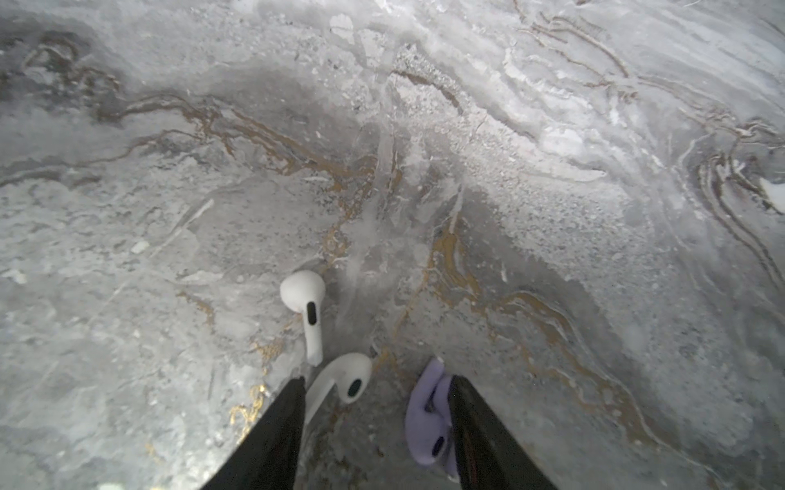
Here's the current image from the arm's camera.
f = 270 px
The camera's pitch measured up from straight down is 14°.
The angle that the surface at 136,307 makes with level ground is 0°.
